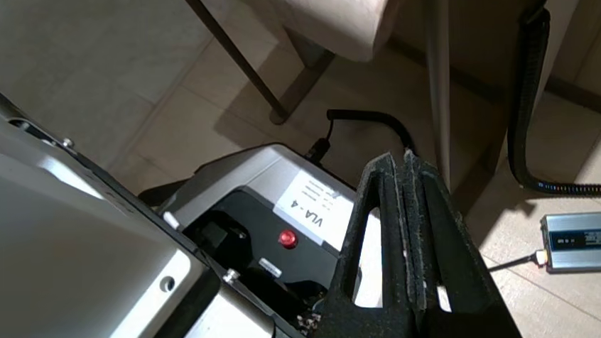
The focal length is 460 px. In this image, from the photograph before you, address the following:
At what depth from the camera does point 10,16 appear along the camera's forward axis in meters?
1.53

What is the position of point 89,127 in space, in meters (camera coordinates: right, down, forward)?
(-0.547, -0.108, 1.287)

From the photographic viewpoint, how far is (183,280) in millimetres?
342

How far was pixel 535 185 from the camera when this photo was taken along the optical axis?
812 mm

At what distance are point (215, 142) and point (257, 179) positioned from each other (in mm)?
404

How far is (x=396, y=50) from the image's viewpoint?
1080 mm

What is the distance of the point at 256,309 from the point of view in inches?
12.51

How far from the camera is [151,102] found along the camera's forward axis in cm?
125.0

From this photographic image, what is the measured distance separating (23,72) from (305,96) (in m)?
0.87

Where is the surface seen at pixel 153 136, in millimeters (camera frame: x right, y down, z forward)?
(-364, -81, 1211)

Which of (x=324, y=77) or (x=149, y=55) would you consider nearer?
(x=324, y=77)

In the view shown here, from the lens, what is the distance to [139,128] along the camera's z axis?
4.046 feet

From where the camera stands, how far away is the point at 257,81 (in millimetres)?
991

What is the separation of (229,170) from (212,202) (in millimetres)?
60

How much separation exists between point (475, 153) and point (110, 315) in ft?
2.59

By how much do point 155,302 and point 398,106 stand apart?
0.81 metres

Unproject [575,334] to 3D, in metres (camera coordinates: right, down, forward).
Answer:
(0.504, 0.305, 0.771)

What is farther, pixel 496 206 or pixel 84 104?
pixel 84 104

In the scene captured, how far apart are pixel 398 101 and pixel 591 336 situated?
61.8 cm

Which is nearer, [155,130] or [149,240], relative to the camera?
[149,240]

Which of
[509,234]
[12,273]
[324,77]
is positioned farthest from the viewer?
[324,77]

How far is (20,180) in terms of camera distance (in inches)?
9.31

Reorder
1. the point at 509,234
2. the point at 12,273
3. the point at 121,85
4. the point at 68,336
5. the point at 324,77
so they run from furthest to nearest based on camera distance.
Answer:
the point at 121,85
the point at 324,77
the point at 509,234
the point at 68,336
the point at 12,273
